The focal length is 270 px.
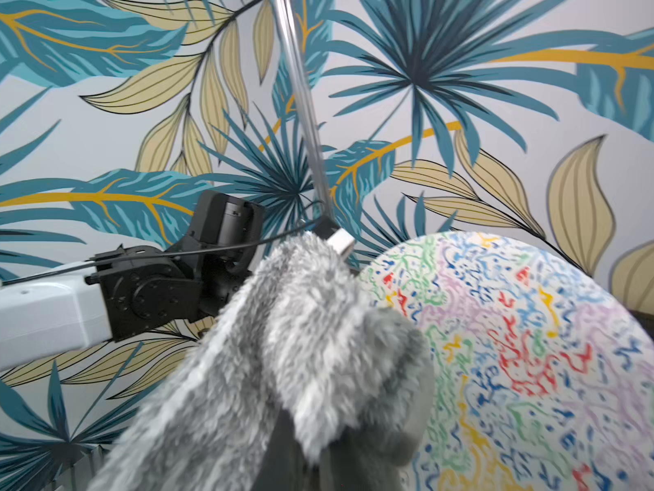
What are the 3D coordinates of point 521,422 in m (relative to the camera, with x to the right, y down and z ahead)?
(0.150, 0.128, 0.226)

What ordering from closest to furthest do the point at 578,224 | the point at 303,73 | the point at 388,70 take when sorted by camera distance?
the point at 578,224 → the point at 388,70 → the point at 303,73

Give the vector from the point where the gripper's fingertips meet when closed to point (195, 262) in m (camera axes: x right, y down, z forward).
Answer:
(-0.123, -0.033, 0.165)

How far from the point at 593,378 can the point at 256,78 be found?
2.365 ft

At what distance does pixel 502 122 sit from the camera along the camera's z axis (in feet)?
1.644

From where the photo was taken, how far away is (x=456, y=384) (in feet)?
0.810

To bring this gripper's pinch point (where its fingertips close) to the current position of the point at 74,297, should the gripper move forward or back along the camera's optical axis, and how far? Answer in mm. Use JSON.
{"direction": "forward", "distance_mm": 97}

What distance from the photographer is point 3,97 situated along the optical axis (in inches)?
14.07

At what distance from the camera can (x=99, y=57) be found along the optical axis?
0.423 meters

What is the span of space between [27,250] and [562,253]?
0.907 meters

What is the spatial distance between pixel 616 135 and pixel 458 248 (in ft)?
1.119

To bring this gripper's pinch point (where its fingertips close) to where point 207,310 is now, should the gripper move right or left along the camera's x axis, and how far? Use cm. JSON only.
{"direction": "left", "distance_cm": 11.8}

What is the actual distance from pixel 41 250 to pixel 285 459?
0.579 m

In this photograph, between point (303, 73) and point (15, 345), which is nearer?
point (15, 345)

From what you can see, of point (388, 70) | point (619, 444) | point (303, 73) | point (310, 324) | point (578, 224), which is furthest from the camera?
point (303, 73)

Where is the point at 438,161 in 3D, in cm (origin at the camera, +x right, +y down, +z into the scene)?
(23.3, -16.6, 59.9)

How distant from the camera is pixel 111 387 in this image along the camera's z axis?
52.8cm

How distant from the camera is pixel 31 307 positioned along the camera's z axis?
18.1 cm

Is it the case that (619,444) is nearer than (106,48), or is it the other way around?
(619,444)

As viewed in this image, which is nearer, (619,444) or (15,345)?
(15,345)

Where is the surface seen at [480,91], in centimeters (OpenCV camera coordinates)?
(26.7, -25.2, 49.9)

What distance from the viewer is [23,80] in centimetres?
36.8

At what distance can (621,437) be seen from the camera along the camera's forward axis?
0.692ft

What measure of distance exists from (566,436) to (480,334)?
3.13 inches

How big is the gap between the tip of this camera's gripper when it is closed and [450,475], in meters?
0.197

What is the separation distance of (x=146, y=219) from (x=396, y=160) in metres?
0.555

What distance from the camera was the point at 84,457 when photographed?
51.5cm
